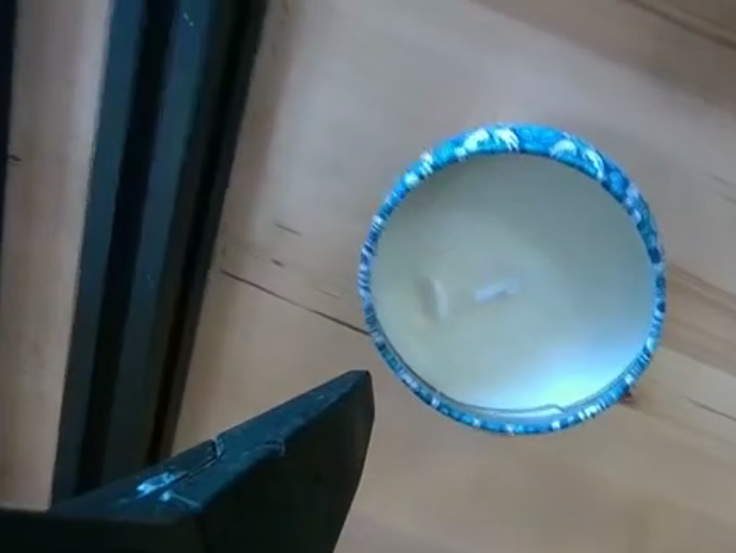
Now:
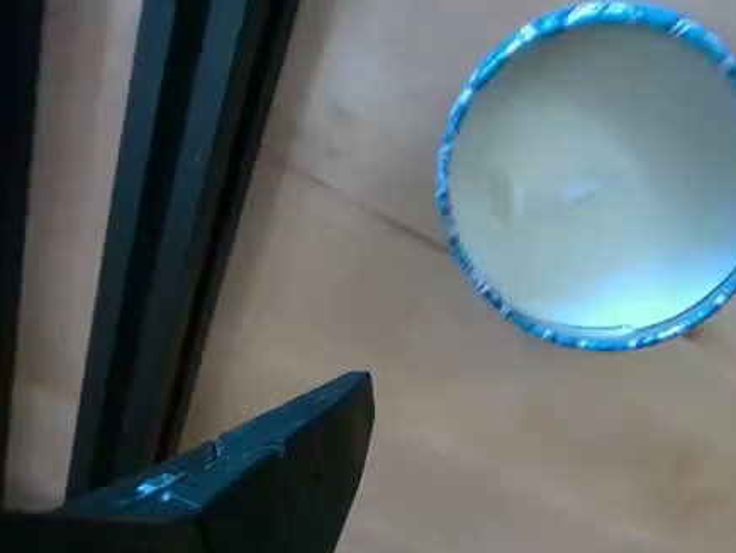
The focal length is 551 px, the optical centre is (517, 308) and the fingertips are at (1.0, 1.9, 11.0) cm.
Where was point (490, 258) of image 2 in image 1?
[421, 355]
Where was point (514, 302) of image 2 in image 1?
[446, 393]
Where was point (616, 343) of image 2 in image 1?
[541, 425]
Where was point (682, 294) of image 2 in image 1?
[596, 374]
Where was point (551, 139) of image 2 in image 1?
[462, 249]
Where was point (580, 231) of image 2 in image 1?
[499, 325]
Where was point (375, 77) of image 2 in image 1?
[312, 196]
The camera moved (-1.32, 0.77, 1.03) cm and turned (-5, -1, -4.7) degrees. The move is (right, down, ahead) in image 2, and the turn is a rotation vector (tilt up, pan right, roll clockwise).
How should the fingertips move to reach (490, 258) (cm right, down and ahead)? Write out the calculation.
In image 1: (421, 355)
Lens distortion: small
With the camera's turn undone = (421, 355) rotated by (5, 1, 4.7) degrees = (430, 299)
Disparity in x = 430 - 490 = -60 px
Pixels from centre = 430 - 517 = -87 px
Depth = (focal length * move right - pixels from centre * move ahead) / disparity = (551 * (-1.32) - (-87) * 1.03) / (-60) = (-727.32 - (-89.61)) / (-60) = -637.71 / (-60) = 10.6 cm
Right of the camera = (x - centre x) * depth / focal length = (490 - 517) * 10.6 / 551 = -0.5 cm
Down from the camera = (y - centre y) * depth / focal length = (258 - 308) * 10.6 / 551 = -1.0 cm
Offset = (right, down, depth) - fingertips = (-0.5, -1.0, 10.6) - (1.0, 1.9, 11.0) = (-1.5, -2.9, -0.4) cm
If I closed now, would that point be between the fingertips? no
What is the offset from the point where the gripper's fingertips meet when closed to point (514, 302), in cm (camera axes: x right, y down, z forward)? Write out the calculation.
In image 1: (446, 393)
Lens distortion: small
With the camera's turn undone = (446, 393) rotated by (5, 1, 4.7) degrees = (452, 339)
Disparity in x = 452 - 514 = -62 px
Pixels from centre = 452 - 517 = -65 px
Depth = (focal length * move right - pixels from centre * move ahead) / disparity = (551 * (-1.32) - (-65) * 1.03) / (-62) = (-727.32 - (-66.95)) / (-62) = -660.37 / (-62) = 10.7 cm
Right of the camera = (x - centre x) * depth / focal length = (514 - 517) * 10.7 / 551 = -0.1 cm
Down from the camera = (y - centre y) * depth / focal length = (302 - 308) * 10.7 / 551 = -0.1 cm
Offset = (right, down, depth) - fingertips = (-0.1, -0.1, 10.7) - (1.0, 1.9, 11.0) = (-1.1, -2.0, -0.3) cm
If I closed now, would that point be between the fingertips? no
